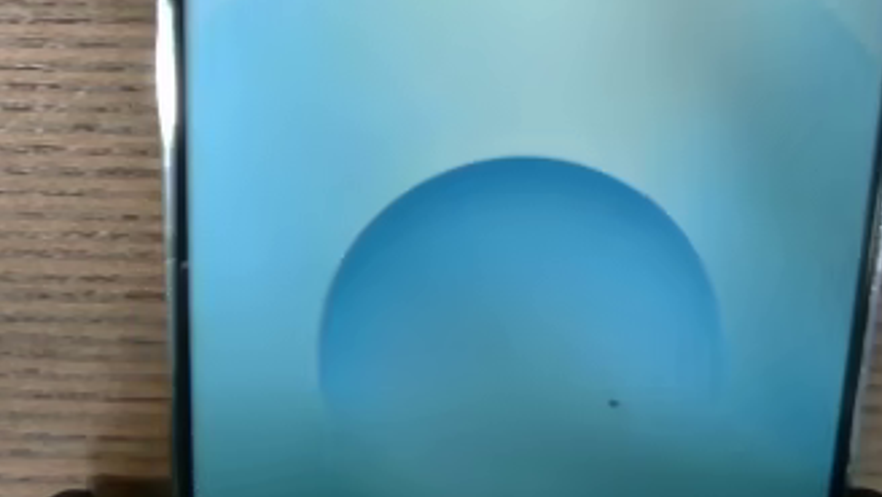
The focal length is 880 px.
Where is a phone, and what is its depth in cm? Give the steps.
Position in the image: (531, 81)
Edge pixels: (170, 286), (877, 286)
Apparent size = 877 - 170 = 707 px
Physical size ≈ 7.0 cm
Distance from the camera = focal length × physical size / apparent size = 880 × 7.0 / 707 = 8.7 cm
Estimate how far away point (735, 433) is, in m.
0.088
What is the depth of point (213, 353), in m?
0.084
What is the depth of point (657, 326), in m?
0.085
